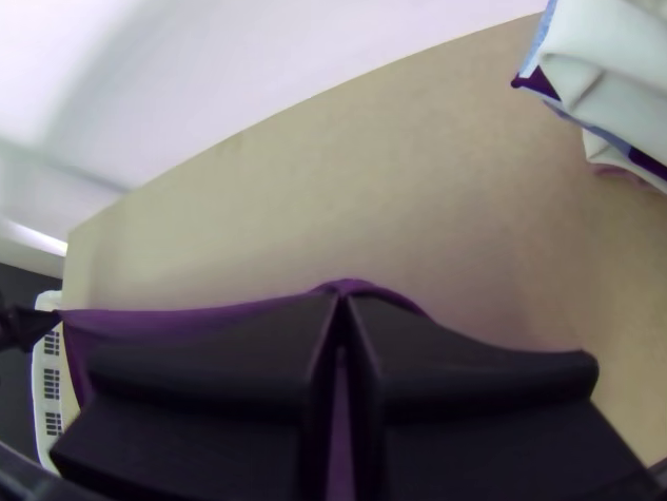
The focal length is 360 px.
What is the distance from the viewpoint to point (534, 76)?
118 mm

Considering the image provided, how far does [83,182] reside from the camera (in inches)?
21.51

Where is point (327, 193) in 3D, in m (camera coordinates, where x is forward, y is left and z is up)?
(0.256, 0.005, 0.040)

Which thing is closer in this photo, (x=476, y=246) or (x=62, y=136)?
(x=476, y=246)

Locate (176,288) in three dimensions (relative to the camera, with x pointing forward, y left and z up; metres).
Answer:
(0.343, 0.159, -0.042)

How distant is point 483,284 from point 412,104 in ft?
0.423

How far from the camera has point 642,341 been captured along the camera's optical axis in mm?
128

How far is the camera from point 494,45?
0.199 meters

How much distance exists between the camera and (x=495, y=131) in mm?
192

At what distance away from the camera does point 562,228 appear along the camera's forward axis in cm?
16.4

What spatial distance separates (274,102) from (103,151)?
30.0 centimetres

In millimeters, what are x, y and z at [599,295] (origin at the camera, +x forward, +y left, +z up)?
(147, -133, -28)

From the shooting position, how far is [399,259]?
0.216 m

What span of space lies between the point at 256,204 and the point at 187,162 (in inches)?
5.74

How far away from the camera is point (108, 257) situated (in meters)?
0.472

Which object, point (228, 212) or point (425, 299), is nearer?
point (425, 299)

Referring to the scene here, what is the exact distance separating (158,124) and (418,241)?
37.2cm

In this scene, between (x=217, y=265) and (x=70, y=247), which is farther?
(x=70, y=247)

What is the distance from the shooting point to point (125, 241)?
44.2 cm

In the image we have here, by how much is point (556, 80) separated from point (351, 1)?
0.215m

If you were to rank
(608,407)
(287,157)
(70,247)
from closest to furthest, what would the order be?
1. (608,407)
2. (287,157)
3. (70,247)

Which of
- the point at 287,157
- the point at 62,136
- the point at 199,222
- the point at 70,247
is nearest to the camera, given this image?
the point at 287,157

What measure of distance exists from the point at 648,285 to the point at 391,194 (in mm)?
165
